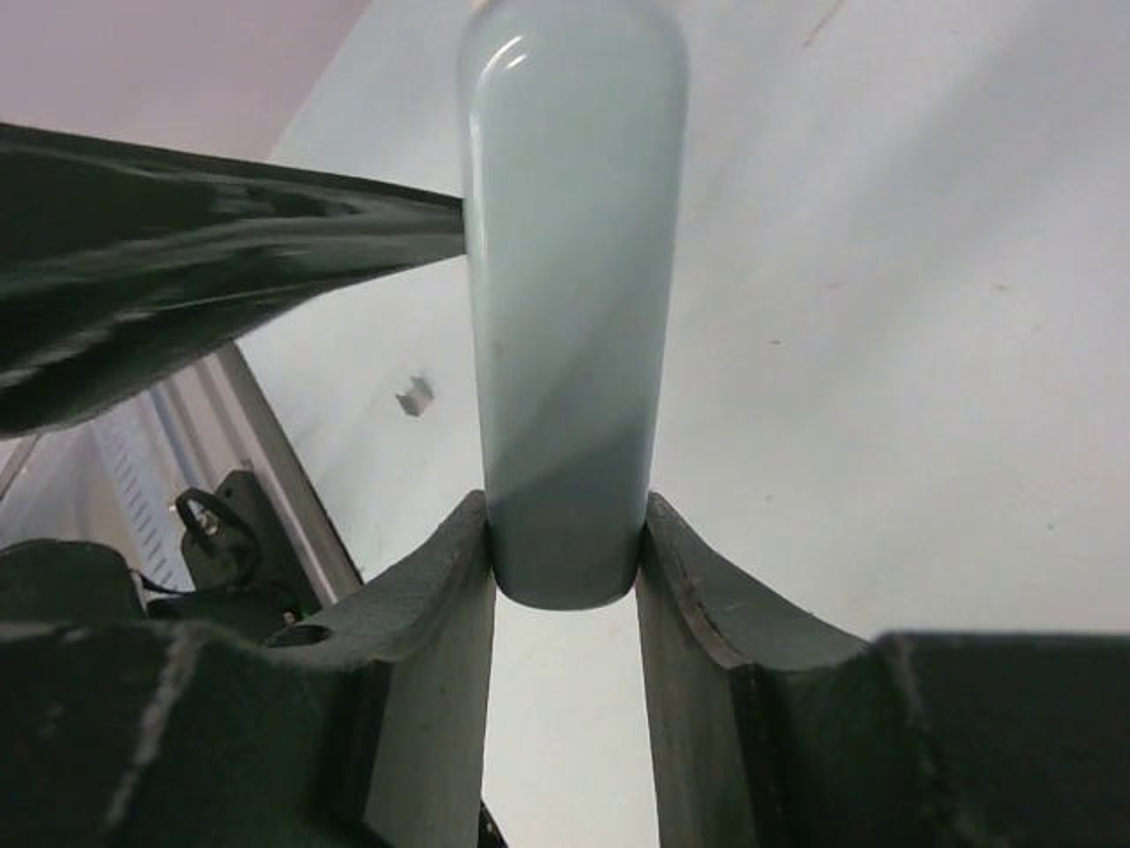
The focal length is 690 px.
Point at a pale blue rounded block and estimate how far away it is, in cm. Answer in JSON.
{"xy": [574, 83], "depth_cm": 8.9}
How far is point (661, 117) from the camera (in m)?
0.093
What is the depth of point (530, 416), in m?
0.114
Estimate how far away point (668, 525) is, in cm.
11.9
